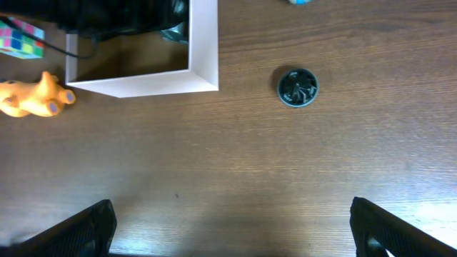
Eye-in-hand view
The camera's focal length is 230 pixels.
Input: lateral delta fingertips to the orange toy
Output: 0.319 meters left
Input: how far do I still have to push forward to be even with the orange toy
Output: Approx. 0.302 meters
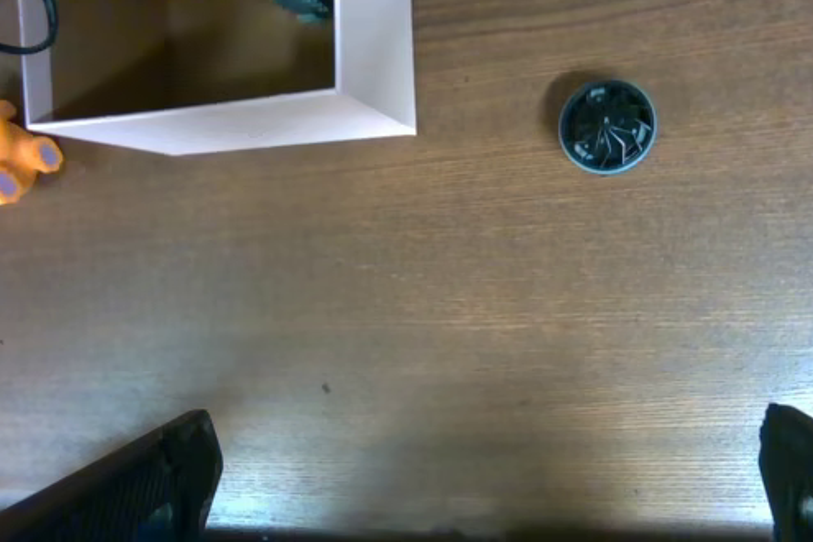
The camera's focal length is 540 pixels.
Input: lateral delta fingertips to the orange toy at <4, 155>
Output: 0.329 meters left
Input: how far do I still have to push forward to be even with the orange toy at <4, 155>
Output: Approx. 0.285 meters
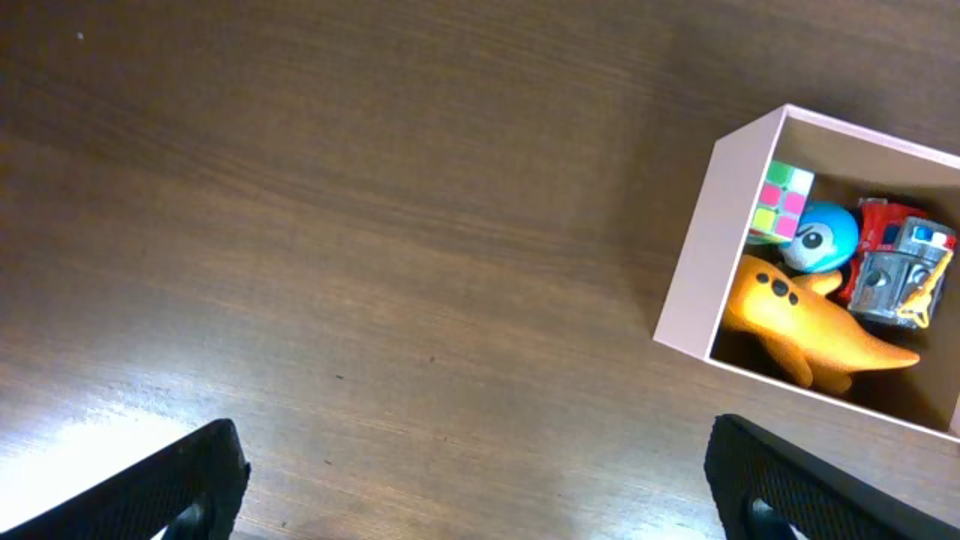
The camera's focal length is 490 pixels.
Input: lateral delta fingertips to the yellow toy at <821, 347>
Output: 0.257 meters right
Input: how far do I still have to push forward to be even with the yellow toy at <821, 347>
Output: Approx. 0.233 meters
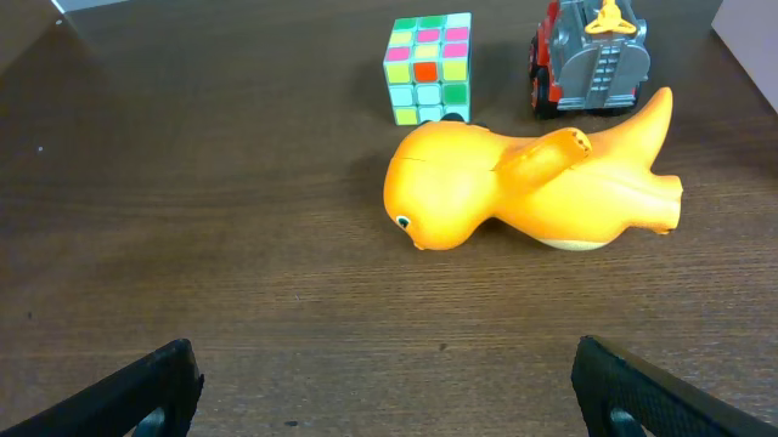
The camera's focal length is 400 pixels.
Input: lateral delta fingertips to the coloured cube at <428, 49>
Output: 0.025 meters right
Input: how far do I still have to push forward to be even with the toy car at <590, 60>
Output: Approx. 0.169 meters
